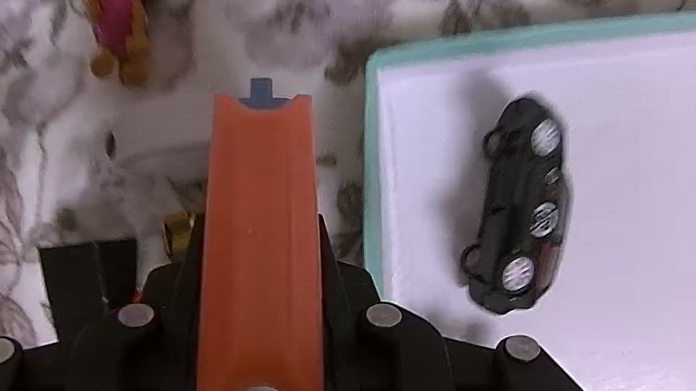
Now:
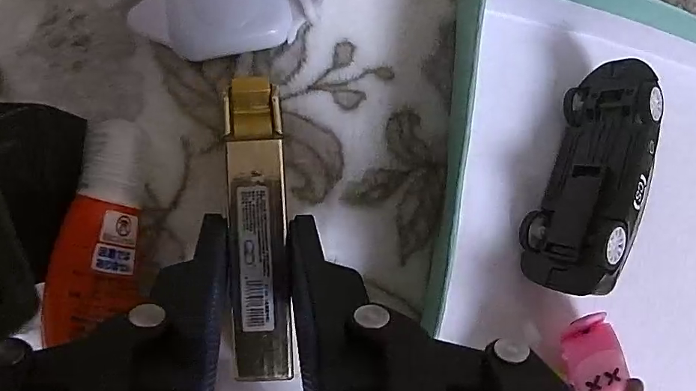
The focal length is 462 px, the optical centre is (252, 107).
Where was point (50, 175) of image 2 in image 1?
[114, 283]
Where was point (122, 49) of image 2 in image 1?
[146, 184]
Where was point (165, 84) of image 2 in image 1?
[180, 202]
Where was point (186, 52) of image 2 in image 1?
[184, 180]
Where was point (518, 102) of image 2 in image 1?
[442, 155]
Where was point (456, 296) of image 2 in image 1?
hidden
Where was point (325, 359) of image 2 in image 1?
on the gripper
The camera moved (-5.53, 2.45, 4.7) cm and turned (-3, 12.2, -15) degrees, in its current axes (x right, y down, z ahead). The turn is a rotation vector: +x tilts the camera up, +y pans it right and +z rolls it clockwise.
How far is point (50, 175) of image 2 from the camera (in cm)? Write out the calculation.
Match in image 1: (114, 283)
Lens distortion: too large to triangulate
Estimated depth ≈ 11.7 cm
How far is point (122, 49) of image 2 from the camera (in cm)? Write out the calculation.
Match in image 1: (146, 184)
Lens distortion: small
Corrected for the turn = (146, 184) rotated by (3, -12.2, 15) degrees = (23, 119)
Shift in x = 23 - 122 = -99 px
Pixels from centre = 23 - 252 = -229 px
Depth = (focal length × move right - pixels from centre × move ahead) / shift = (462 × (-5.53) - (-229) × 4.7) / (-99) = (-2554.86 - (-1076.3)) / (-99) = -1478.56 / (-99) = 14.9 cm
